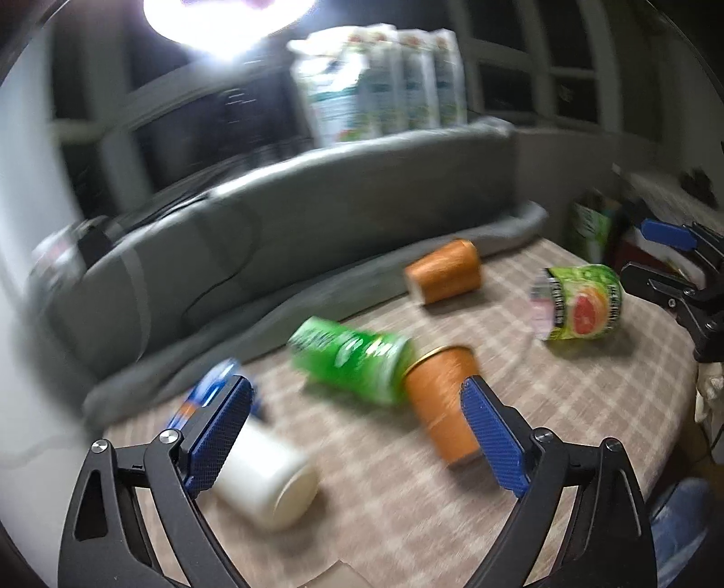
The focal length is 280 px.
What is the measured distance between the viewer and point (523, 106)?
115.6cm

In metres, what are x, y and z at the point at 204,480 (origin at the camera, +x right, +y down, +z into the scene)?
(-0.048, 0.056, 0.064)

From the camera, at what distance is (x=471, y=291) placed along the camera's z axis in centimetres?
35.5

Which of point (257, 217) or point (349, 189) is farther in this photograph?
point (349, 189)

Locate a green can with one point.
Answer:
(350,363)

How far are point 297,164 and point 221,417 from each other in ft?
0.963

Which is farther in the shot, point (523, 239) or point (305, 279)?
point (523, 239)

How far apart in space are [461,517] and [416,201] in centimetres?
37.3

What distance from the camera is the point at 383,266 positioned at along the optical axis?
358 millimetres

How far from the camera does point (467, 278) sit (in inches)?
12.63

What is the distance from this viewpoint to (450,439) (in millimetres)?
172

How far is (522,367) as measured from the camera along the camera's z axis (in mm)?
247

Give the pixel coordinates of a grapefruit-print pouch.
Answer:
[582,301]

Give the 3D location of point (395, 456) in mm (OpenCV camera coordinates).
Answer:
(33, 133, 211)

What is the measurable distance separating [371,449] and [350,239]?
0.252 metres

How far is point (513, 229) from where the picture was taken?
391 mm

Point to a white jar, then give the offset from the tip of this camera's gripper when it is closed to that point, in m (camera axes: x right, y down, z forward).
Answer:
[264,474], offset (-0.062, 0.081, 0.023)

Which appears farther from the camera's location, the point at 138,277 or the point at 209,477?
the point at 138,277

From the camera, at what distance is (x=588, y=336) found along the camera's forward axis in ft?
0.730

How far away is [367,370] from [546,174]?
56.4cm
